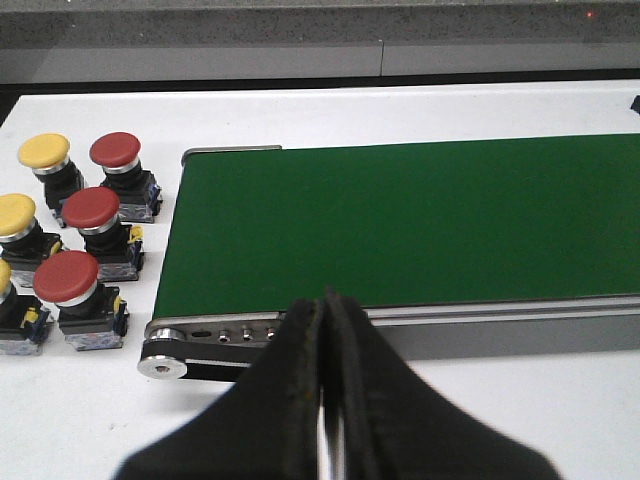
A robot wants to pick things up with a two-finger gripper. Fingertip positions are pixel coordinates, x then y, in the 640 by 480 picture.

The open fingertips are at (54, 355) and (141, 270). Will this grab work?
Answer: Yes

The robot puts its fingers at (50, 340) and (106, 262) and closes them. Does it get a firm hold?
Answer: Yes

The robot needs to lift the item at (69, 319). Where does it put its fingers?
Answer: [[36, 301], [126, 298]]

